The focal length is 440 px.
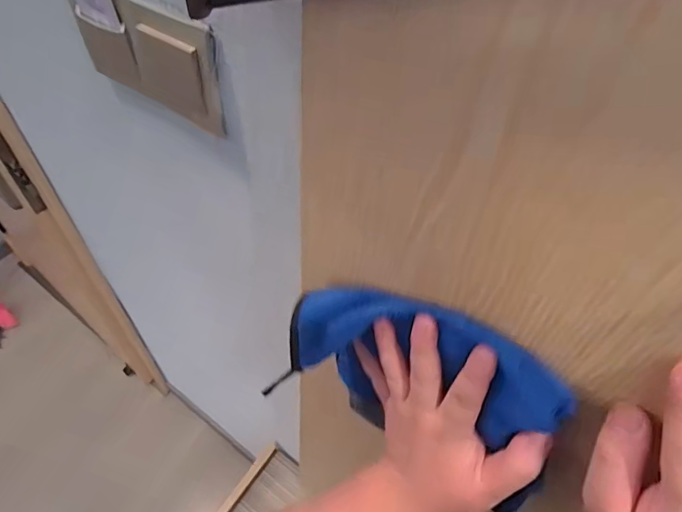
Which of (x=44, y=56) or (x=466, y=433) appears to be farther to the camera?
(x=44, y=56)

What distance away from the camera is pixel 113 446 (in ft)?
4.740

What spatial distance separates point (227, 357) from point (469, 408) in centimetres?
148.1

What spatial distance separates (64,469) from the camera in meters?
1.364

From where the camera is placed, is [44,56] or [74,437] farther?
[74,437]

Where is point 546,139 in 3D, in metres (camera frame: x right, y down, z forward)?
(0.085, -0.049, 0.186)

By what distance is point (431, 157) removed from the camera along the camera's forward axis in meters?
0.223

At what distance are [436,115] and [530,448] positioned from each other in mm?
230

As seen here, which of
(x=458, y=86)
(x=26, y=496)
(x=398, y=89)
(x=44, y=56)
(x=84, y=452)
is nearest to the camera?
(x=458, y=86)

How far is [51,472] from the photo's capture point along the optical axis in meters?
1.349

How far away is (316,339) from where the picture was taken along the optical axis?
338mm

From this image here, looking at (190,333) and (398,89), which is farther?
(190,333)

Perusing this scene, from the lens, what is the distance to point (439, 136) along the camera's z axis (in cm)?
21.3

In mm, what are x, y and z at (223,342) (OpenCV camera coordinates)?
(-440, 323, 1645)

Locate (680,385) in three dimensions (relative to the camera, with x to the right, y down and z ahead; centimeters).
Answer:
(15.5, 5.9, 21.3)

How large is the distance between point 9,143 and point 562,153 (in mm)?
859

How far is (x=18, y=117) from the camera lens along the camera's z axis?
0.690 meters

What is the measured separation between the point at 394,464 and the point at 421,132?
0.915 ft

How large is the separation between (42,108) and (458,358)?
2.722 feet

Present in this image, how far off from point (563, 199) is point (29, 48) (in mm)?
844

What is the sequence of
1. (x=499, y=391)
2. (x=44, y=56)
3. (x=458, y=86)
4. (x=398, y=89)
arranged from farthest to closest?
(x=44, y=56)
(x=499, y=391)
(x=398, y=89)
(x=458, y=86)

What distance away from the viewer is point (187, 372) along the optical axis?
1588mm

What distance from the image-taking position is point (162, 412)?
150.7 centimetres
